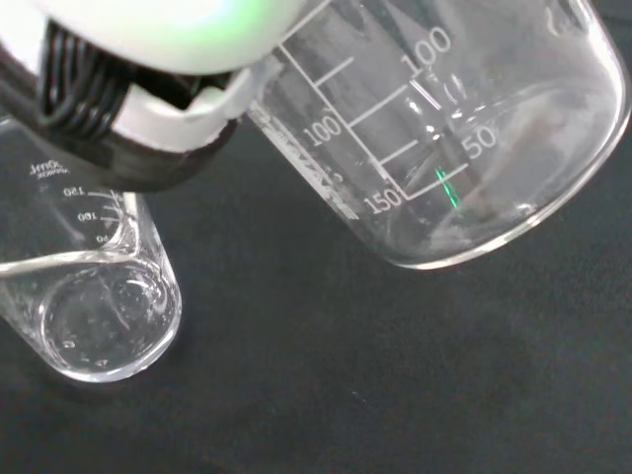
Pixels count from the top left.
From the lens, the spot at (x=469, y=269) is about 296 millimeters away.
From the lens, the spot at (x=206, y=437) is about 248 millimeters away.
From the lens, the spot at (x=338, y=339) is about 273 millimeters away.
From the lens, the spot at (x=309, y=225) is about 309 millimeters away.
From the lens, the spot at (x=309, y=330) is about 276 millimeters away.
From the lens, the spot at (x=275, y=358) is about 268 millimeters away.
